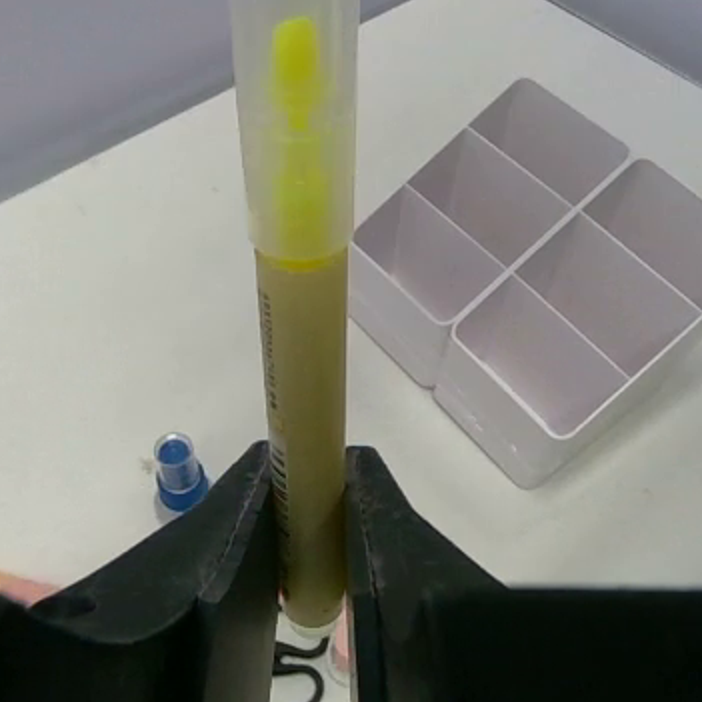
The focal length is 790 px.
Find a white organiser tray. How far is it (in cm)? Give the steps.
Position in the image: (541, 269)
Opposite edges: (426, 386), (649, 163)
Size in pixels = √((649 − 426)² + (386 − 163)²) = 315 px
Real size ≈ 19.0 cm
Depth = focal length × real size ÷ size in pixels = 790 × 19.0 ÷ 315 = 47.7 cm
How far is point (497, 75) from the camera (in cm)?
72.5
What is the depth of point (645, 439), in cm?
50.8
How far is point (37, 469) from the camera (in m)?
0.47
